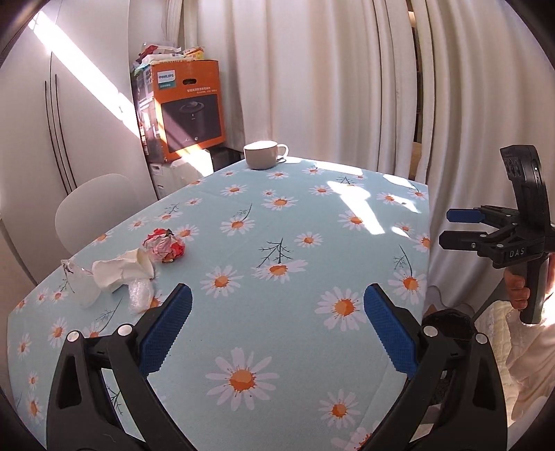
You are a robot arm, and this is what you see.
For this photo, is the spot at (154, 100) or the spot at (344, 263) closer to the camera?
The spot at (344, 263)
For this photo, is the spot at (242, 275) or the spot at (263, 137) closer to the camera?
The spot at (242, 275)
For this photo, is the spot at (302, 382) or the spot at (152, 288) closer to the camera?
The spot at (302, 382)
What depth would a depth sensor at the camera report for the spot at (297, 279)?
26.0 cm
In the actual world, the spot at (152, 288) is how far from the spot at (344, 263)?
26.5 cm
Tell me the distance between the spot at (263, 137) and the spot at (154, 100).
64.0 cm
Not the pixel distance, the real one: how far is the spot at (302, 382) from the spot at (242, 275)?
15.6 cm
